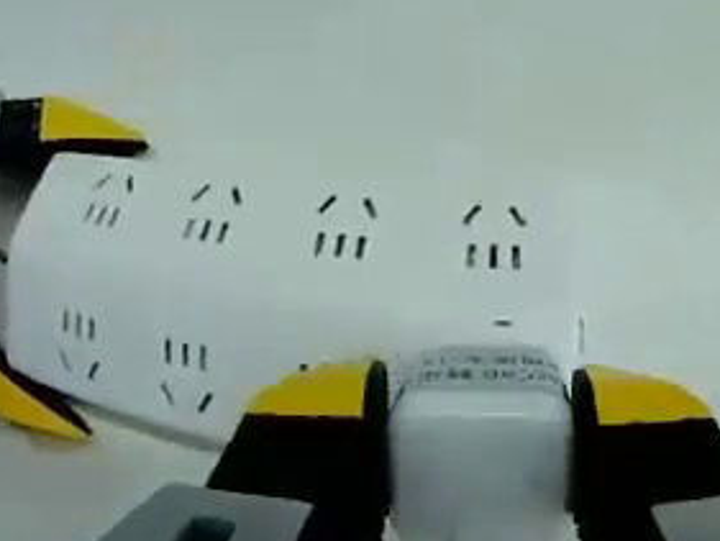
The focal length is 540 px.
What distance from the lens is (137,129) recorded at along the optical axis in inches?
8.91

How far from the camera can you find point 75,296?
0.183 m

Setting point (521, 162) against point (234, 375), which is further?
point (521, 162)

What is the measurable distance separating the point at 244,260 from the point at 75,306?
2.79 inches

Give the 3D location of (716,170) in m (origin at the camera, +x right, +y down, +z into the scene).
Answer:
(0.140, -0.034, 0.179)

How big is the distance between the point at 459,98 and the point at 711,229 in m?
0.113

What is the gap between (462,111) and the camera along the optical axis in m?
0.202

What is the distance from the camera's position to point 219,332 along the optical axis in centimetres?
17.3

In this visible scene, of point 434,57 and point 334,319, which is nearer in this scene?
point 334,319

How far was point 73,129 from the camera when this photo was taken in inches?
8.04

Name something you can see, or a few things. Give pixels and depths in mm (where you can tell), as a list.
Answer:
- power strip (290,278): 175 mm
- white charger (480,424)

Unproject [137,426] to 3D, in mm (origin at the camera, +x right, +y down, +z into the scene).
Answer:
(-89, 65, 197)

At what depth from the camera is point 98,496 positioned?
0.195 m

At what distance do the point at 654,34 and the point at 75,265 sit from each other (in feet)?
0.844

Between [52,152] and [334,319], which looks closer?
[334,319]

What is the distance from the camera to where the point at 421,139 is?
0.203 metres

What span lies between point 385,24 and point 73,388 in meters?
0.200

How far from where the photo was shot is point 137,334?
7.00 inches
